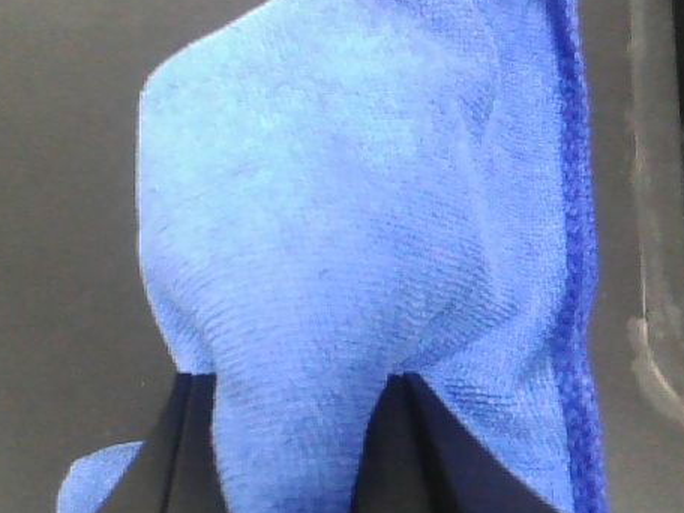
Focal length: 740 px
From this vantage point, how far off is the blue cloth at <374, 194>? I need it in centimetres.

11.7 cm

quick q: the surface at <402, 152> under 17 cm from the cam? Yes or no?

yes

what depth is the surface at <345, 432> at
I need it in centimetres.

10.0 cm

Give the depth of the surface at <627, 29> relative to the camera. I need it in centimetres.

47.3 cm

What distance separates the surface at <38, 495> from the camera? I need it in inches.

13.0 in

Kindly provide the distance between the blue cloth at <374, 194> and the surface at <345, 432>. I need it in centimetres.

3.8 cm

